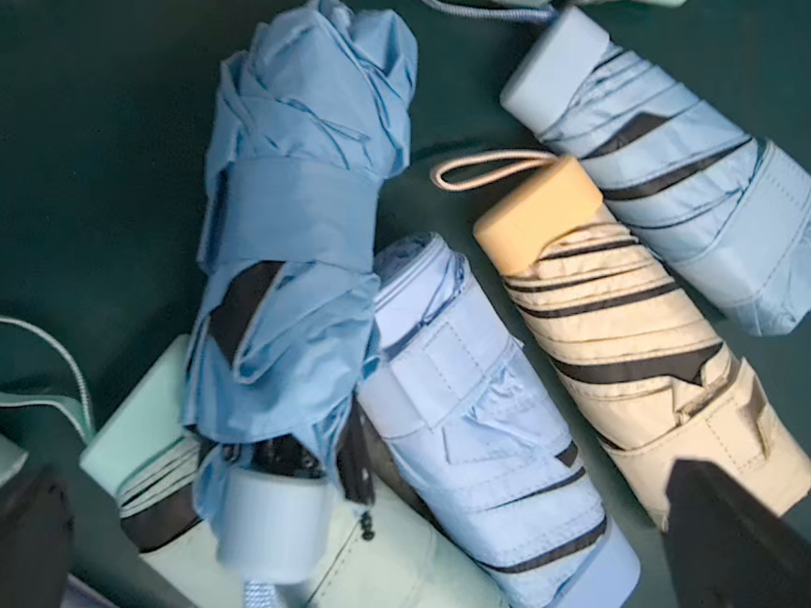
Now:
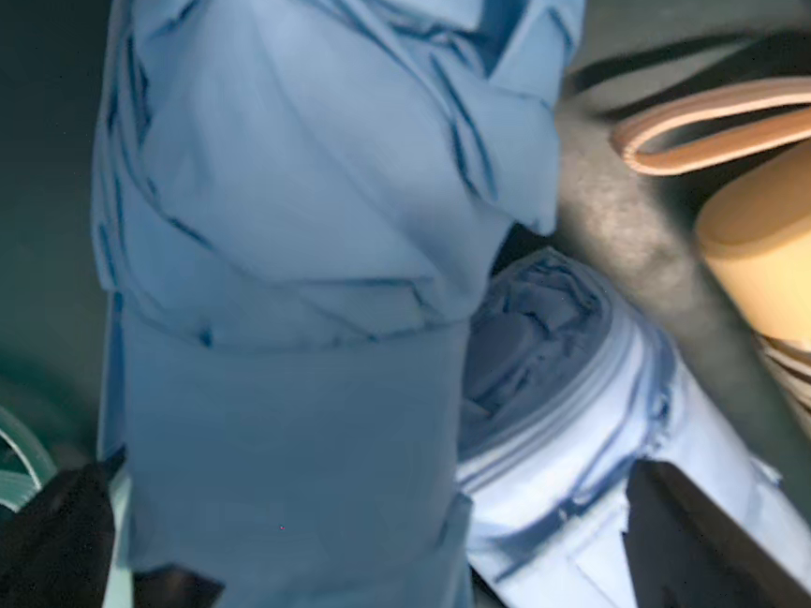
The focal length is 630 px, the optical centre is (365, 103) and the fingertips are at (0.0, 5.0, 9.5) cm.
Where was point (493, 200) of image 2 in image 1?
[388, 129]
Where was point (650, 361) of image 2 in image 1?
[453, 256]
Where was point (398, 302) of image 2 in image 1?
[358, 149]
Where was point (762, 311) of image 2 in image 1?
[503, 255]
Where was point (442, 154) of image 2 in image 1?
[371, 108]
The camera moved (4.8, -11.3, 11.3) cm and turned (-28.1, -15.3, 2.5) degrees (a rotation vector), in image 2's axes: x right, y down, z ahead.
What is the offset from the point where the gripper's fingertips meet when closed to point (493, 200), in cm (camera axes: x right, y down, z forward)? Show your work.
In image 1: (388, 129)
Lens distortion: small
With the camera's turn undone = (388, 129) rotated by (28.1, 15.3, -2.5) degrees = (572, -216)
Disparity in y = -216 - 200 = -416 px
Pixels from centre = -216 - 103 = -319 px
Depth = (focal length × move down - pixels from centre × move ahead) / disparity = (630 × (-11.3) - (-319) × 11.3) / (-416) = (-7119 - (-3604.7)) / (-416) = -3514.3 / (-416) = 8.4 cm
Right of the camera = (x - centre x) × depth / focal length = (493 - 365) × 8.4 / 630 = 1.7 cm
Down from the camera = (y - centre y) × depth / focal length = (200 - 103) × 8.4 / 630 = 1.3 cm
From the fingertips = (right, down, depth) - fingertips = (1.7, 1.3, 8.4) - (0.0, 5.0, 9.5) = (1.7, -3.7, -1.1) cm
Between the fingers? no
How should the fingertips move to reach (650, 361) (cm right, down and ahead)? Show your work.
In image 1: (453, 256)
Lens distortion: small
With the camera's turn undone = (453, 256) rotated by (28.1, 15.3, -2.5) degrees = (640, -70)
Disparity in y = -70 - 361 = -431 px
Pixels from centre = -70 - 103 = -173 px
Depth = (focal length × move down - pixels from centre × move ahead) / disparity = (630 × (-11.3) - (-173) × 11.3) / (-431) = (-7119 - (-1954.9)) / (-431) = -5164.1 / (-431) = 12.0 cm
Right of the camera ≈ 5.4 cm
Down from the camera ≈ 4.6 cm
From the fingertips = (right, down, depth) - fingertips = (5.4, 4.6, 12.0) - (0.0, 5.0, 9.5) = (5.4, -0.4, 2.5) cm
Between the fingers? no
